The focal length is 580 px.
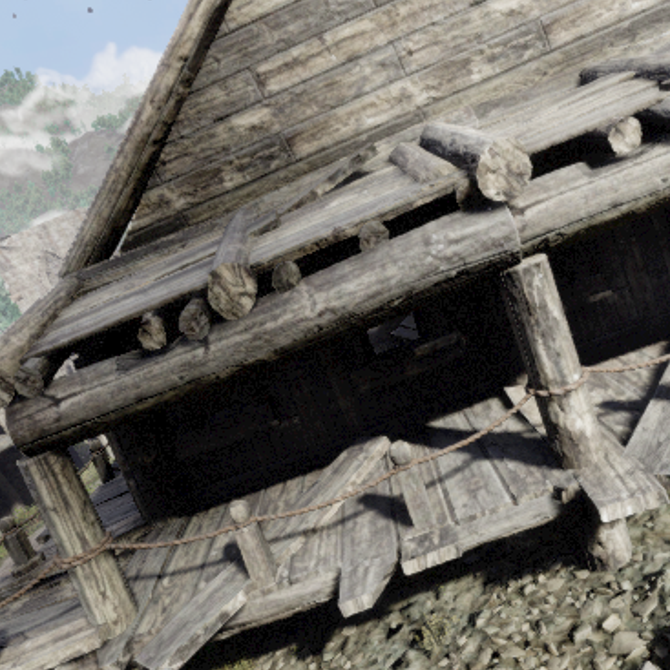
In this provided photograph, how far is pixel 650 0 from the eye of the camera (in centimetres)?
669

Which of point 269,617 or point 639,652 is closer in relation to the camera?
point 639,652

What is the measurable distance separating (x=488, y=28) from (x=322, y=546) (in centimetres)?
571

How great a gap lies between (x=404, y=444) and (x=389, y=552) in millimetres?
926

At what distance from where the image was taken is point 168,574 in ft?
19.5

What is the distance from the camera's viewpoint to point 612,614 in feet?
14.0

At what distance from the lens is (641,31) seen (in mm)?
6740

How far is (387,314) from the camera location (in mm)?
4818

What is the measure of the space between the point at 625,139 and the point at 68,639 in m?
6.42

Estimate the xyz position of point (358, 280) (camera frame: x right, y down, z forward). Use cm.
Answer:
(20, -40, 476)

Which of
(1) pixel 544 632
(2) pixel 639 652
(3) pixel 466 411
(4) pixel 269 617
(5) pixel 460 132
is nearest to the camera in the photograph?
(2) pixel 639 652

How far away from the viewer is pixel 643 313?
6.98m

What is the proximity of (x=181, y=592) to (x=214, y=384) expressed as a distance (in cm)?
219

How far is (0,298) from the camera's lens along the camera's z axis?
4246 cm

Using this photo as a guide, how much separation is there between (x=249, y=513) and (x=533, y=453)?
2697mm

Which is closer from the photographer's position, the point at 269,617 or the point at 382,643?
the point at 269,617

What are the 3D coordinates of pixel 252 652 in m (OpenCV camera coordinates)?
(-1.02, 3.93, 6.73)

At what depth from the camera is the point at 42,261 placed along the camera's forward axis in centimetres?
3570

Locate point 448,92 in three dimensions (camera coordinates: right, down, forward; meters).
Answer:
(1.27, -2.61, 6.94)

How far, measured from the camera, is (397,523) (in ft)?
16.7

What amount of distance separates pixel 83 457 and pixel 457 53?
27387 millimetres

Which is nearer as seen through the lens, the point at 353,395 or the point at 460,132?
the point at 460,132

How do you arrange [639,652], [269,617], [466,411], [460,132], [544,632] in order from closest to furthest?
[639,652] < [544,632] < [269,617] < [460,132] < [466,411]
